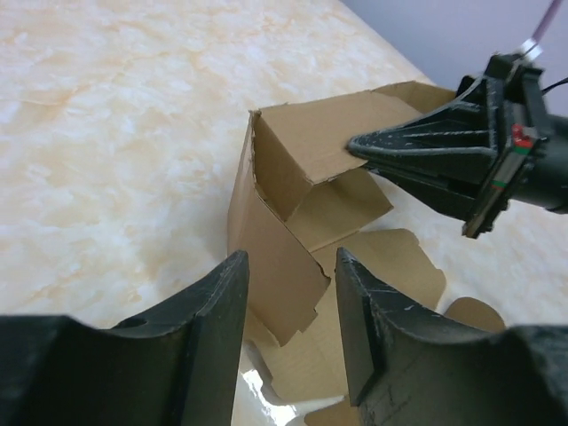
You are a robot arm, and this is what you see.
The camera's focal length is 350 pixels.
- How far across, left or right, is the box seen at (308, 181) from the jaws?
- 9 mm to the right
